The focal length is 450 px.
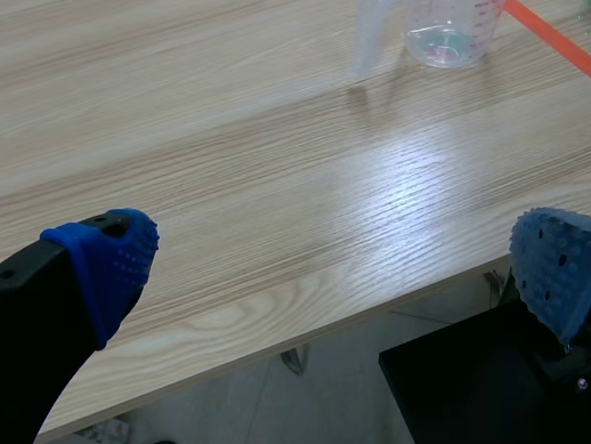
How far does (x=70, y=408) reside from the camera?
0.877 feet

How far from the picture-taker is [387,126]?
0.364m

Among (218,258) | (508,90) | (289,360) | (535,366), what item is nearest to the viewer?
(218,258)

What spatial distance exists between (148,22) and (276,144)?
0.255 metres

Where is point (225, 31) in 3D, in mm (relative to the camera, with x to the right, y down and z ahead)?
(-74, -202, 469)

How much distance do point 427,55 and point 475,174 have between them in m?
0.130

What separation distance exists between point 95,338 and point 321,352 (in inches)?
36.16

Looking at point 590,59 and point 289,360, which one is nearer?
point 590,59

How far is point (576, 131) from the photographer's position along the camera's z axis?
1.108ft

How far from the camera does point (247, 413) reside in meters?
0.920

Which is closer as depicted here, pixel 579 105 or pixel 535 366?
pixel 579 105

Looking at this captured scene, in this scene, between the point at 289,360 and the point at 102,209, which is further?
the point at 289,360

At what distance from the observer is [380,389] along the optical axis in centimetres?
91.6

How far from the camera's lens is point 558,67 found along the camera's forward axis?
0.379m

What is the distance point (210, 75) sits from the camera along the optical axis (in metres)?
0.429

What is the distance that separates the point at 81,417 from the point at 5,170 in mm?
238

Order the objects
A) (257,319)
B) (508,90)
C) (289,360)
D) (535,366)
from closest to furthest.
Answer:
(257,319) < (508,90) < (535,366) < (289,360)

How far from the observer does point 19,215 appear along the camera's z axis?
357 millimetres

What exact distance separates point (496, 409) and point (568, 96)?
29.9 cm

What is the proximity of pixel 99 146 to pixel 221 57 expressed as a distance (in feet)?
0.486

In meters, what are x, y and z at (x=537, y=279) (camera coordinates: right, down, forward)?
(0.055, 0.013, 0.101)

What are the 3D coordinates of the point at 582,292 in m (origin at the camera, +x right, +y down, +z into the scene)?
(0.057, 0.014, 0.088)

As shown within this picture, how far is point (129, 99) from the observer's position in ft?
1.388
